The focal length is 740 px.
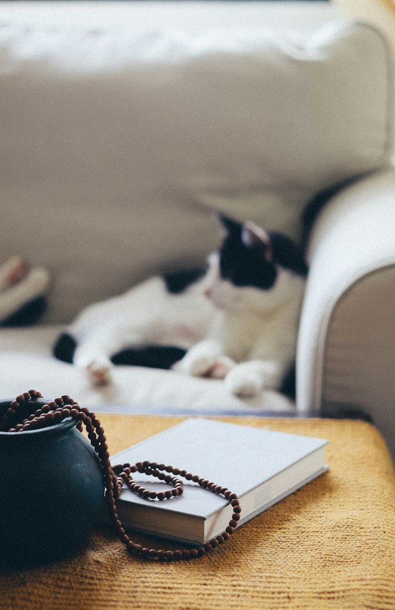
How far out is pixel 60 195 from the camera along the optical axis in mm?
1367

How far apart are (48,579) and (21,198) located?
3.19ft

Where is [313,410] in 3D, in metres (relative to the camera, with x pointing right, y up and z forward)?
(0.14, -0.13, 0.90)

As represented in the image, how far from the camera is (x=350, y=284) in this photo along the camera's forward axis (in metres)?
0.85

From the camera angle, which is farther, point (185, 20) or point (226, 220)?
point (185, 20)

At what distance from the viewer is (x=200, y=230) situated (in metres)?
1.36

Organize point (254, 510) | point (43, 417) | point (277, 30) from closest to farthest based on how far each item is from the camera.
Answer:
point (43, 417), point (254, 510), point (277, 30)

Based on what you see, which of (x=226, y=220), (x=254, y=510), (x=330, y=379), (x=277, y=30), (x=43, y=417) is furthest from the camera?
(x=277, y=30)

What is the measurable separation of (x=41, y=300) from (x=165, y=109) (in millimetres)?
419

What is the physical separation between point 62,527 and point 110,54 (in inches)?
43.0

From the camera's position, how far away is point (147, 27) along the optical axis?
1510 mm

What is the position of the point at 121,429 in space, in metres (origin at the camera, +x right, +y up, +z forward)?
(-0.08, -0.14, 0.81)

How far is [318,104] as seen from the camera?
1.34 m

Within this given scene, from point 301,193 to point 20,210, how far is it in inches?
20.7

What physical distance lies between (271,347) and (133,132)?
1.61 ft

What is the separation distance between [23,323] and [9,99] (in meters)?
0.42

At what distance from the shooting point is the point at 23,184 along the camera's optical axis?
1.37 m

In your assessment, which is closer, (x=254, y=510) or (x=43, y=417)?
(x=43, y=417)

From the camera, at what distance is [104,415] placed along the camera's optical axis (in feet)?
2.80

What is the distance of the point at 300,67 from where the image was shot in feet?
4.43

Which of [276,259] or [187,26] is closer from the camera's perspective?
[276,259]

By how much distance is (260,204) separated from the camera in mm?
1370

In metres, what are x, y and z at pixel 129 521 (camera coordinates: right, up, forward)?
(-0.05, -0.16, 0.57)
